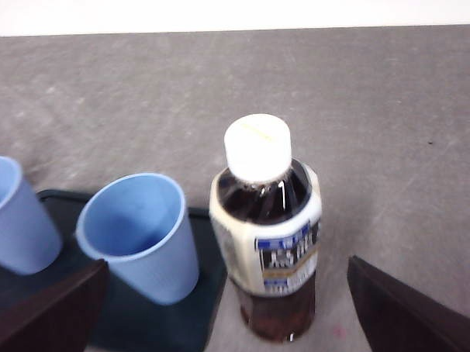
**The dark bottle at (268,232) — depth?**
About 17.1 centimetres

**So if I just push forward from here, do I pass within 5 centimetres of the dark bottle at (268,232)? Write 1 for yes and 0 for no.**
1

